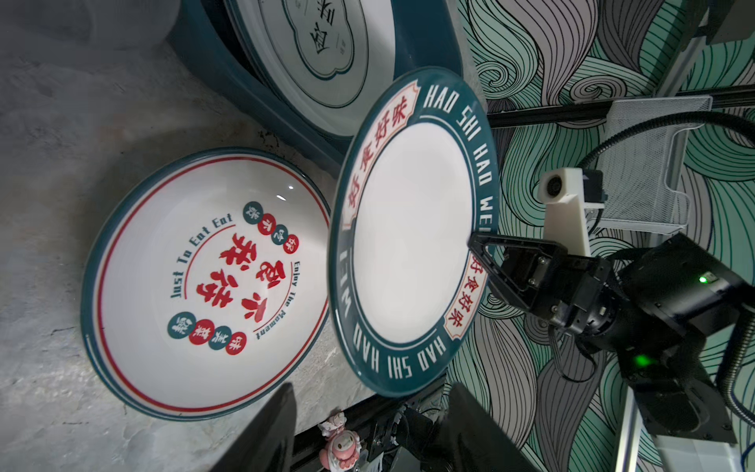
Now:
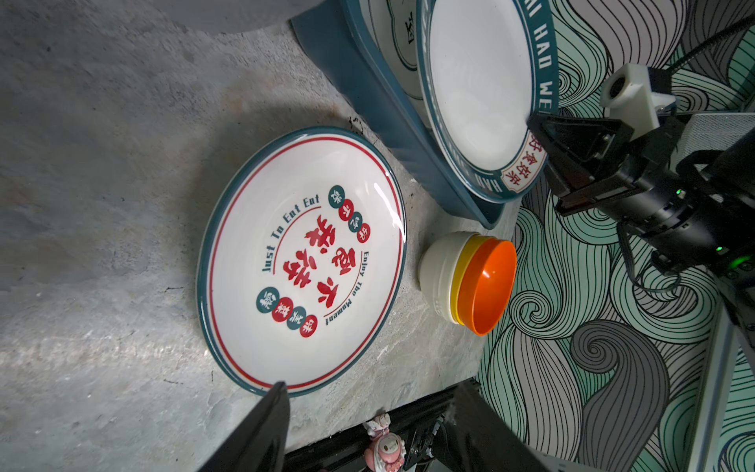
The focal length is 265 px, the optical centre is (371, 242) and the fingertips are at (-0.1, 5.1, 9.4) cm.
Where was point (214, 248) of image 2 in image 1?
[97, 286]
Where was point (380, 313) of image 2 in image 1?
[318, 318]
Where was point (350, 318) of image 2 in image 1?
[285, 328]
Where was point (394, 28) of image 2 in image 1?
[297, 40]
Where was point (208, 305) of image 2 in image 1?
[98, 343]
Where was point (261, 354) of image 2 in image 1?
[179, 380]
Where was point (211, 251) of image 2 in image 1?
[93, 290]
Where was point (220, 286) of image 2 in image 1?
[114, 321]
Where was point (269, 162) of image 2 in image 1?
[157, 191]
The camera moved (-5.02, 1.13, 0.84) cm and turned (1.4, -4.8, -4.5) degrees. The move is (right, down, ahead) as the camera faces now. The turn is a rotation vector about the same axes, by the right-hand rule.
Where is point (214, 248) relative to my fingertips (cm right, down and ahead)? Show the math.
In image 1: (97, 286)
Lens distortion: small
Without the rotation = (97, 286) rotated by (-1.4, 4.8, 4.5) degrees = (136, 270)
Disparity in x = 136 − 214 = -78 px
Pixels from centre = 136 − 371 = -235 px
Depth = (focal length × move right − pixels from centre × move ahead) / disparity = (265 × (-5.02) − (-235) × 0.84) / (-78) = (-1330.3 − (-197.4)) / (-78) = -1132.9 / (-78) = 14.5 cm
Right of the camera = (x − centre x) × depth / focal length = (214 − 371) × 14.5 / 265 = -8.6 cm
Down from the camera = (y − centre y) × depth / focal length = (248 − 242) × 14.5 / 265 = 0.3 cm
From the fingertips = (right, down, depth) − fingertips = (-8.6, 0.3, 14.5) − (-0.1, 5.1, 9.4) = (-8.5, -4.8, 5.1) cm
Between the fingers? no
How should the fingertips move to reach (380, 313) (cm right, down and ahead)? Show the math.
In image 1: (318, 318)
Lens distortion: small
Without the rotation = (318, 318) rotated by (-1.4, 4.8, 4.5) degrees = (334, 320)
Disparity in x = 334 − 380 = -46 px
Pixels from centre = 334 − 371 = -37 px
Depth = (focal length × move right − pixels from centre × move ahead) / disparity = (265 × (-5.02) − (-37) × 0.84) / (-46) = (-1330.3 − (-31.08)) / (-46) = -1299.22 / (-46) = 28.2 cm
Right of the camera ≈ 0.9 cm
Down from the camera ≈ 7.1 cm
From the fingertips = (right, down, depth) − fingertips = (0.9, 7.1, 28.2) − (-0.1, 5.1, 9.4) = (1.0, 2.0, 18.8) cm
Between the fingers? no
